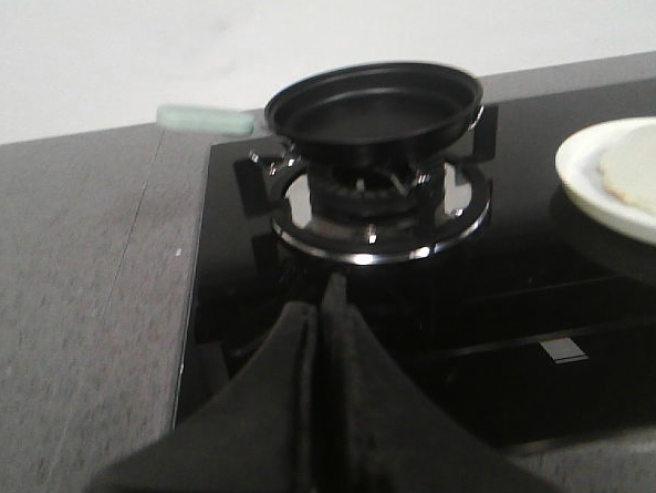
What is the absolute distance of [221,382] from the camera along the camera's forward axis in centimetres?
31.0

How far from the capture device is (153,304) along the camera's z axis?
1.239 ft

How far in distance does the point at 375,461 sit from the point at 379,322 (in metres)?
0.272

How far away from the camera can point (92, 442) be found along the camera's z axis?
0.953 feet

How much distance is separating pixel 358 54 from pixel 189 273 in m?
0.380

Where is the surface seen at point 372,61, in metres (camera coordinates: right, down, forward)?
(0.054, -0.227, 0.657)

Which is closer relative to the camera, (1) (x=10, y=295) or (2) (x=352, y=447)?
(2) (x=352, y=447)

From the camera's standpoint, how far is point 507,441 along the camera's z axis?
26.3cm

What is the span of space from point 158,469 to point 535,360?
0.277 meters

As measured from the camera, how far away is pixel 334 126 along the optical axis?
44.1cm

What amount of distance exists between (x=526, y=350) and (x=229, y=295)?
190mm

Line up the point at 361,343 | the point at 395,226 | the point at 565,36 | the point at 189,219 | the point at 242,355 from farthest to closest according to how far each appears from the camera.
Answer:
the point at 565,36
the point at 189,219
the point at 395,226
the point at 242,355
the point at 361,343

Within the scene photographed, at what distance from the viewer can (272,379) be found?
0.086 metres

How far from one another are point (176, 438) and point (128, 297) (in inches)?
13.51

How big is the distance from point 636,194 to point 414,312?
7.72 inches

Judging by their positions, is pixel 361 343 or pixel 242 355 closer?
pixel 361 343

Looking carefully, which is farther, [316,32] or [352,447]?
[316,32]

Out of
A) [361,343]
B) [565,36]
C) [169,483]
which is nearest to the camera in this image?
[169,483]

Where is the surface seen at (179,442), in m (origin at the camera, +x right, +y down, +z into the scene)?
(-0.017, 0.023, 0.065)

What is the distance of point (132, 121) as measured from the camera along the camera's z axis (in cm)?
66.1

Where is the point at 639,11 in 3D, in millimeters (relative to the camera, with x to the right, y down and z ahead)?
(388, -292, 668)

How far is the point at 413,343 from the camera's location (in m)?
0.318

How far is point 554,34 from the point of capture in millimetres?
670
